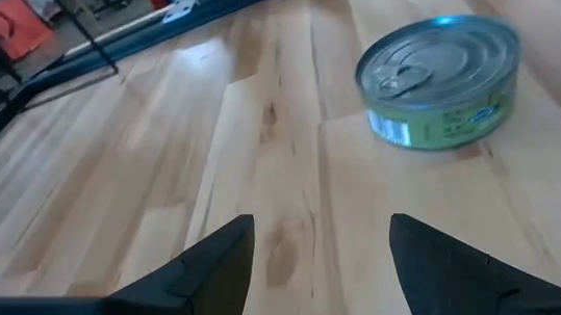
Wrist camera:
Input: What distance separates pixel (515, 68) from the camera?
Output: 15.9 cm
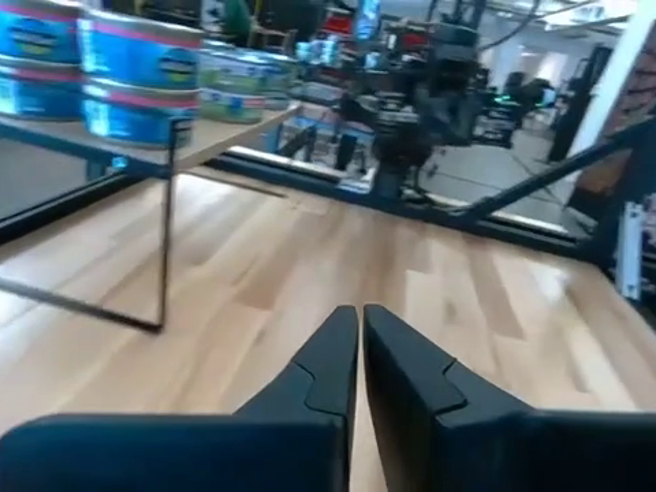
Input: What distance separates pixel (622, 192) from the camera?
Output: 71.1 cm
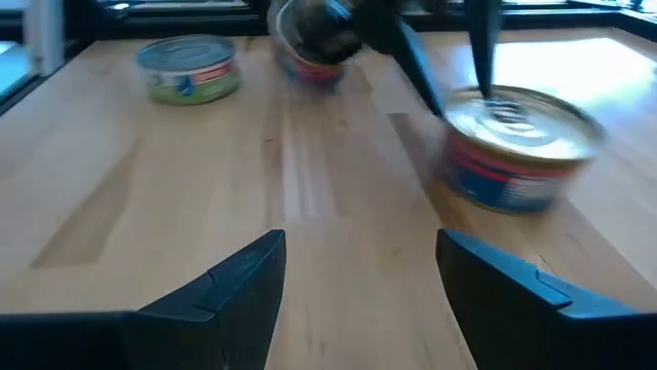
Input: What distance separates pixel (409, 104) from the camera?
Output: 30.1 cm
